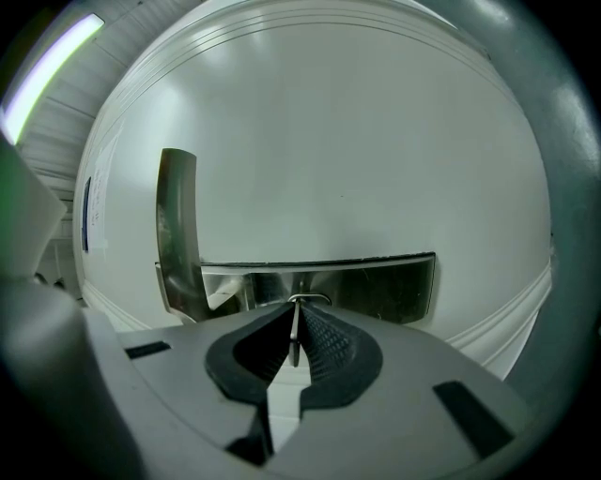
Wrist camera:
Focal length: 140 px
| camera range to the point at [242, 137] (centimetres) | 12.2 |
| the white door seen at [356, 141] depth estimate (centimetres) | 11.1 |
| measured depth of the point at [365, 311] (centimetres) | 11.2 |
